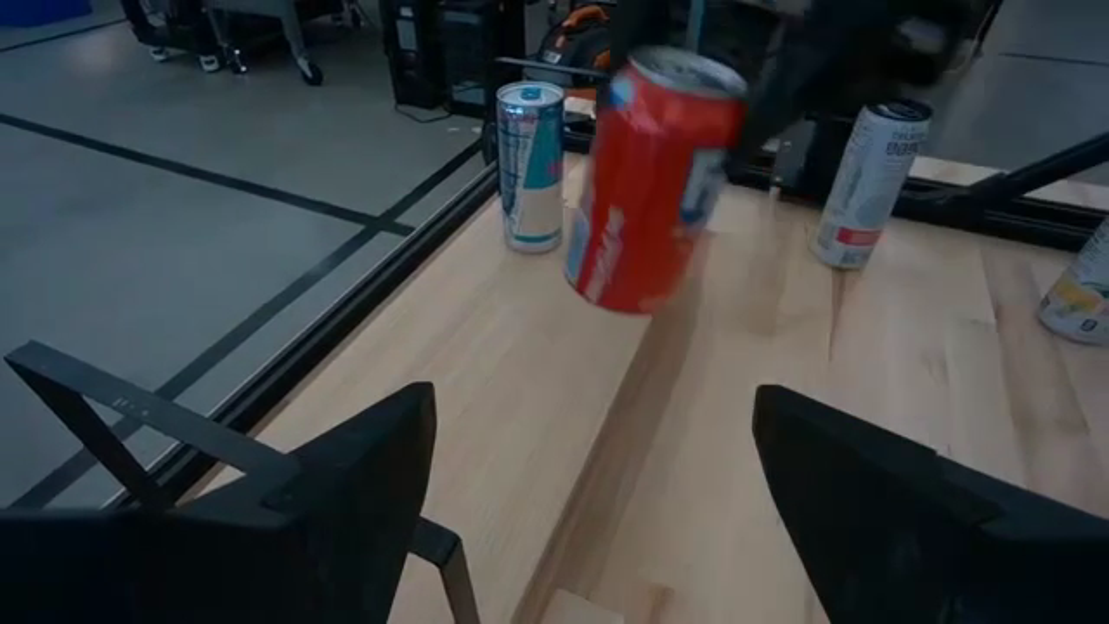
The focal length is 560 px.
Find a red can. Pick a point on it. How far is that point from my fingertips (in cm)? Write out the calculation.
Where the fingertips would meet: pixel (610, 416), depth ≈ 11.0 cm
Red can: pixel (671, 115), depth ≈ 23.1 cm
Forward = object depth - fingertip depth = 23.1 - 11.0 = 12.1 cm
Right of the fingertips ≈ 3.7 cm
Down from the fingertips ≈ -10.3 cm
Straight-line distance = sqrt(forward^2 + right^2 + down^2) = sqrt(12.1^2 + 3.7^2 + (-10.3)^2) = 16.3 cm
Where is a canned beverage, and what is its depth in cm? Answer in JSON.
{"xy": [1076, 300], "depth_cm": 47.6}
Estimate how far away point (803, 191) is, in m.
0.67
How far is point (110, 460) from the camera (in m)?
0.27
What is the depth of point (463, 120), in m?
3.19
